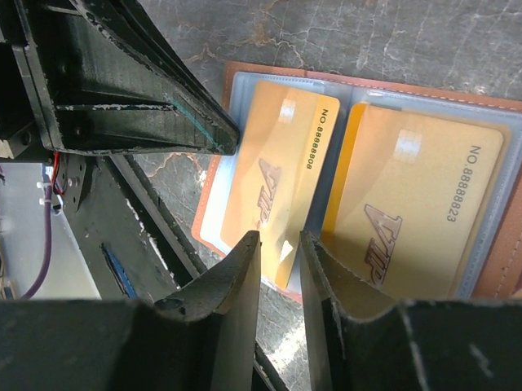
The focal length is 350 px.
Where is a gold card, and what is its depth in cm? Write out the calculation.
Position in the image: (418, 159)
Opposite edges: (333, 186), (475, 221)
Size in pixels = √((475 - 333)² + (221 - 186)²) = 146 px
Physical size ≈ 5.3 cm
Distance from the camera = focal length · physical size / size in pixels = 350 · 5.3 / 146 = 12.7 cm
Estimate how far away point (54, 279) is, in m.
0.450
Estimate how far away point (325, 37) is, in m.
0.152
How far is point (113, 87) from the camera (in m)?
0.157
